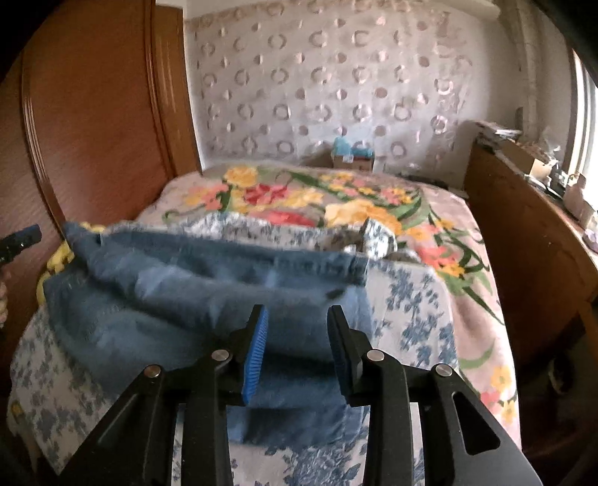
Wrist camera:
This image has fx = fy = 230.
Checking: how far is pixel (353, 444) from my camera right now?
a) 6.8 cm
b) 13.8 cm
Answer: b
Distance from camera: which is greater, pixel (486, 242) or pixel (434, 159)?
a) pixel (486, 242)
b) pixel (434, 159)
Answer: b
Between pixel (467, 242) and pixel (355, 87), how far is it?
a) 139.3 cm
b) 83.5 cm
Answer: a
Estimate the distance between the camera and pixel (467, 242).
a) 72.2 cm
b) 279.8 cm
c) 142.1 cm
Answer: a
Tell me how much more distant pixel (355, 87) is than pixel (423, 211).
a) 206.6 cm
b) 96.8 cm
c) 45.4 cm
Answer: c
What distance is pixel (183, 274) from the camera at?
a) 6.5 cm
b) 12.7 cm
c) 24.8 cm
d) 3.3 cm
Answer: c
